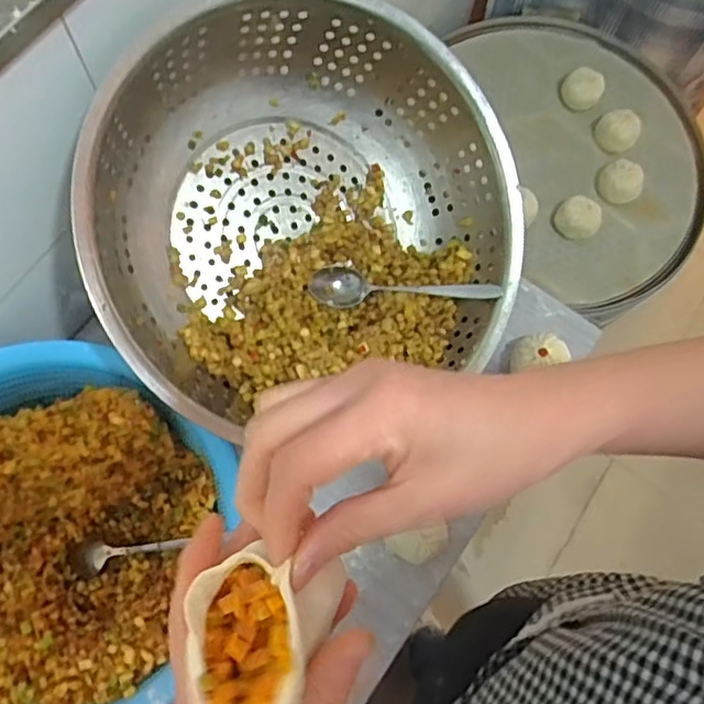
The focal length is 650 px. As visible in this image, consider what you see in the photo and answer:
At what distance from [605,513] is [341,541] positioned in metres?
1.36

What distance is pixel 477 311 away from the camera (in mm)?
663

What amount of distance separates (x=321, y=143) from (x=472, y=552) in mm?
1025

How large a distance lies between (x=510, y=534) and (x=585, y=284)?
669 mm

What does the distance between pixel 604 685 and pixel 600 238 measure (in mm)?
849

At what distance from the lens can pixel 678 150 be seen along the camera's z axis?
1127mm

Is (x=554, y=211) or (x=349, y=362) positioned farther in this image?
(x=554, y=211)

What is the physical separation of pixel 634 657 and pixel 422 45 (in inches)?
20.56

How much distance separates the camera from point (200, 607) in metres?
0.26

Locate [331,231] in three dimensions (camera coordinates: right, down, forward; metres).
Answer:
(-0.021, -0.124, 0.671)

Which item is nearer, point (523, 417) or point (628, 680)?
point (523, 417)

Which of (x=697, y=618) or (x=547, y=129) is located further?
(x=547, y=129)

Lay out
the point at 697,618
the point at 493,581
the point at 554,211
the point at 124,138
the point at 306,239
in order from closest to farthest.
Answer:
the point at 697,618 < the point at 124,138 < the point at 306,239 < the point at 554,211 < the point at 493,581

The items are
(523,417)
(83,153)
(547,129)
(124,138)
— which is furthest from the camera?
(547,129)

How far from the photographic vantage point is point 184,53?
55.6 cm

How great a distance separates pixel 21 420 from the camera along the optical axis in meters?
0.54

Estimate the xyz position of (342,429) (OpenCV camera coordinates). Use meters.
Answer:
(-0.003, 0.029, 0.244)

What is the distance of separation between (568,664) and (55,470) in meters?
0.41

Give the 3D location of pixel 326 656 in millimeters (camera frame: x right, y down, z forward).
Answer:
(-11, 124, 266)

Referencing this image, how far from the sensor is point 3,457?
53.2cm

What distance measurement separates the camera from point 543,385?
0.888 feet

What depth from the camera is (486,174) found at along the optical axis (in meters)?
0.66

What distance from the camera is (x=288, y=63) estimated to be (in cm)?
63.7
